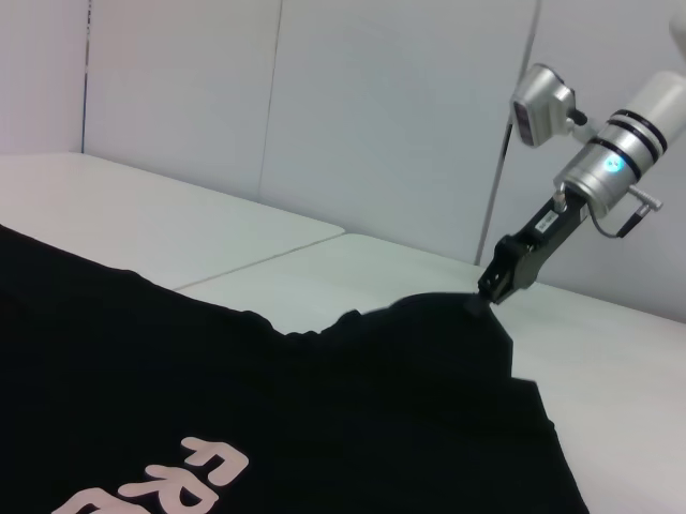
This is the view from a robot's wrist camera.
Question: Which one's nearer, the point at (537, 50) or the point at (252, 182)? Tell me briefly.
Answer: I'd say the point at (537, 50).

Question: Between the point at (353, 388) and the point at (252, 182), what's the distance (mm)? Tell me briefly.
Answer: 638mm

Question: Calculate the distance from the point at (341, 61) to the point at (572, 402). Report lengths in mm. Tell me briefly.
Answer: 613mm

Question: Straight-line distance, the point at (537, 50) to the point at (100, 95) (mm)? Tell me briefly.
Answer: Straight line: 754mm.

